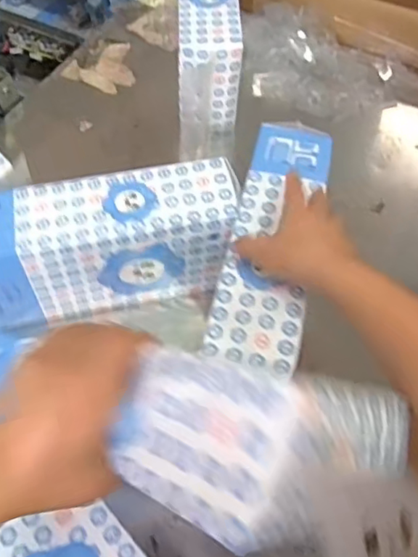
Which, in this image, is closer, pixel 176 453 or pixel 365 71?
pixel 176 453

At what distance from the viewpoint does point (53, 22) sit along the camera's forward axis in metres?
1.97

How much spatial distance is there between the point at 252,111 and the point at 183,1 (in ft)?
0.71

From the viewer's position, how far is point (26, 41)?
6.406ft

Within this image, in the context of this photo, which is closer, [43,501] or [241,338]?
[43,501]

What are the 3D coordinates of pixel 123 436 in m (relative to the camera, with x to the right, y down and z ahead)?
(-0.050, 0.092, 0.332)

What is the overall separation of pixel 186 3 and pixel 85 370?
0.66 metres

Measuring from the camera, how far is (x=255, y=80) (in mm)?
959

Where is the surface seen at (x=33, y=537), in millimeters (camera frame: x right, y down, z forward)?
(-155, 227, 502)

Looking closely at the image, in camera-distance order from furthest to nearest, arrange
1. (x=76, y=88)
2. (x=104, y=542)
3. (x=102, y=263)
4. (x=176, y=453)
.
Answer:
(x=76, y=88) → (x=102, y=263) → (x=104, y=542) → (x=176, y=453)

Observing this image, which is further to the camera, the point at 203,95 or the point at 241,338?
the point at 203,95

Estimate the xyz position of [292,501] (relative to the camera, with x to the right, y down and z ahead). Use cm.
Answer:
(4.1, 11.0, 28.9)

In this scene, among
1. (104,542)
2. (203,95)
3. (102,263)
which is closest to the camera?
(104,542)

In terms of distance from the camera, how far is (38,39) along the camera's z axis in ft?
6.40

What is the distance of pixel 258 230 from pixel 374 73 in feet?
1.62

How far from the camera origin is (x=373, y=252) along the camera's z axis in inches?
31.12

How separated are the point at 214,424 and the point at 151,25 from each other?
900 millimetres

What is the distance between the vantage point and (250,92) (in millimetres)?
958

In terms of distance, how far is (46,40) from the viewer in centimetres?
194.9

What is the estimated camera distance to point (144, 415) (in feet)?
1.07

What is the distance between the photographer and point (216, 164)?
64.7 centimetres

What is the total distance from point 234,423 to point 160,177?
391 mm

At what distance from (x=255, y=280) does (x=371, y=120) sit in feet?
1.59
